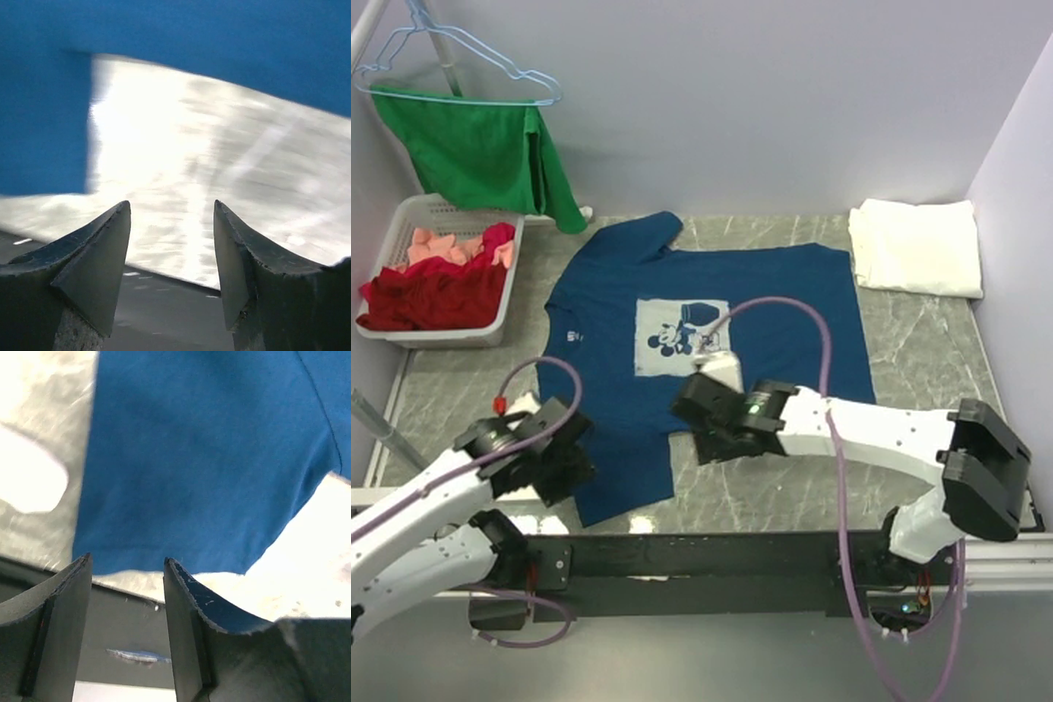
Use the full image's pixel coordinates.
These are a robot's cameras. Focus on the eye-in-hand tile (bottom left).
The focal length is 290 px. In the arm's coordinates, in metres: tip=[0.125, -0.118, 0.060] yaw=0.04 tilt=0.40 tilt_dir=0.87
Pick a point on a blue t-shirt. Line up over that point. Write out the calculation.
Blue t-shirt: pixel (198, 461)
Going straight down, the gripper lands at: (108, 510)
Error right in the image ~ 0.060 m
Error up in the image ~ 0.030 m
Image right, in the arm's axes = (cos(yaw), sin(yaw)) = (cos(0.04), sin(0.04)) = (0.999, 0.040)
Image up, in the arm's axes = (-sin(yaw), cos(yaw)) = (-0.040, 0.999)
Move = error right * image right + error up * image up = 0.060 * (0.999, 0.040) + 0.030 * (-0.040, 0.999) = (0.059, 0.032) m
Goal = tip + move = (0.125, -0.118) + (0.059, 0.032) = (0.184, -0.086) m
Length of the move = sqrt(0.059**2 + 0.032**2) = 0.067 m
Lined up already (within 0.02 m)? 0.067 >= 0.02, so no
